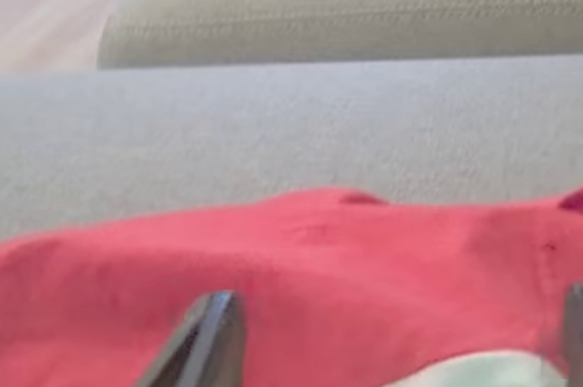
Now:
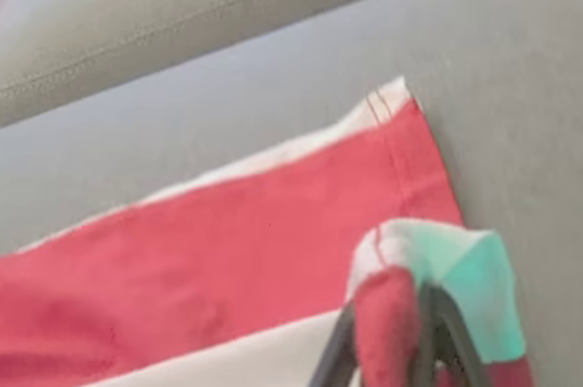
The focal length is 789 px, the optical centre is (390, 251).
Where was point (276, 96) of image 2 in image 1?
[471, 137]
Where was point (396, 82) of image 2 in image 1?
out of view
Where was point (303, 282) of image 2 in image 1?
hidden
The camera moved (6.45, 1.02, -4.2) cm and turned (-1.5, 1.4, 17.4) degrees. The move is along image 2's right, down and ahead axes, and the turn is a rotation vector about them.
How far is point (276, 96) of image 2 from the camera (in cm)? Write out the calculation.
Match in image 1: (471, 137)
Lens distortion: small
Corrected for the turn = (471, 137) rotated by (1.5, -1.4, -17.4) degrees = (411, 100)
Parallax in x = 411 - 276 = 135 px
Pixels from centre = 411 - 390 = 21 px
Depth = (focal length * move right - pixels from centre * move ahead) / parallax = (789 * 6.45 - 21 * (-4.2)) / 135 = (5089.05 - (-88.2)) / 135 = 5177.25 / 135 = 38.4 cm
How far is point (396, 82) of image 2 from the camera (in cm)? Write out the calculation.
Match in image 1: out of view, so can't triangulate
Depth by eye ~ 34.2 cm
